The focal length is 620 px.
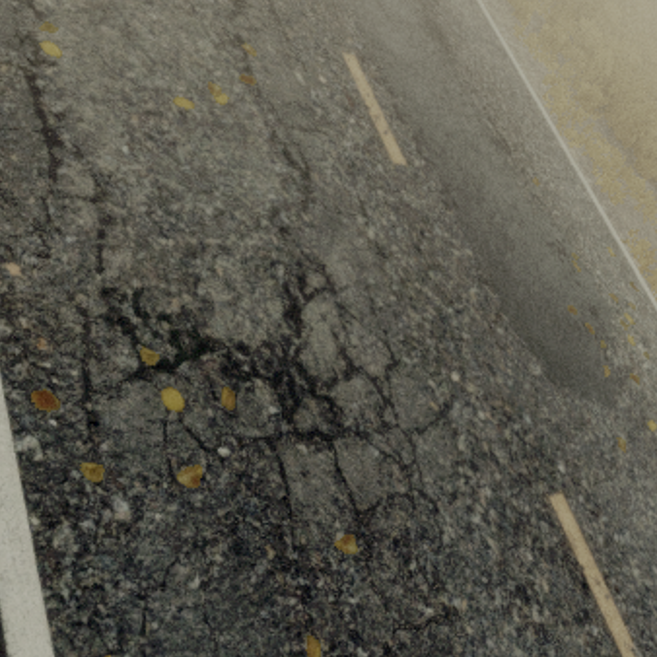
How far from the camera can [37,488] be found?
3.32 meters

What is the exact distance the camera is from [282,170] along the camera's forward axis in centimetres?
539

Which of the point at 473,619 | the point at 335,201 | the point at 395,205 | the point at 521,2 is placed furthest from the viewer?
the point at 521,2

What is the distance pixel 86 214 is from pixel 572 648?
439cm

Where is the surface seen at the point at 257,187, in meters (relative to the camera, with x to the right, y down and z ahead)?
(-0.52, -1.08, 5.15)

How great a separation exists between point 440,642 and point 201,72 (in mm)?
4809

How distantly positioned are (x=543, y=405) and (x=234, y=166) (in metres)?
3.25

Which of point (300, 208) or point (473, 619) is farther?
point (300, 208)

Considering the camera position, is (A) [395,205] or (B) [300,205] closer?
(B) [300,205]

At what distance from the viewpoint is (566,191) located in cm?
792

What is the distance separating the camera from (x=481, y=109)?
7.84m

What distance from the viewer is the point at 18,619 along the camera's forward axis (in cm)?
298

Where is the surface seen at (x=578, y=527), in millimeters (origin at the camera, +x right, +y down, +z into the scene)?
(2005, 1603, 4640)

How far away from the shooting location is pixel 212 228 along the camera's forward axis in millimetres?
4730

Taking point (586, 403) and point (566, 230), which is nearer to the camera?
point (586, 403)

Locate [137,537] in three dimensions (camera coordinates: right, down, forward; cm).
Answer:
(-98, 111, 335)

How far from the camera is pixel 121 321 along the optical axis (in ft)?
13.2

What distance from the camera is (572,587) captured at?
428 cm

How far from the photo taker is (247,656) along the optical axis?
3.21 meters

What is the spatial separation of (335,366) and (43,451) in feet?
6.17

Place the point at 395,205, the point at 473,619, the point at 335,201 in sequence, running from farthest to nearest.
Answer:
the point at 395,205 → the point at 335,201 → the point at 473,619

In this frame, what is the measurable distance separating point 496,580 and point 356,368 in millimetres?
1795

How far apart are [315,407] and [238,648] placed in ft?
5.16
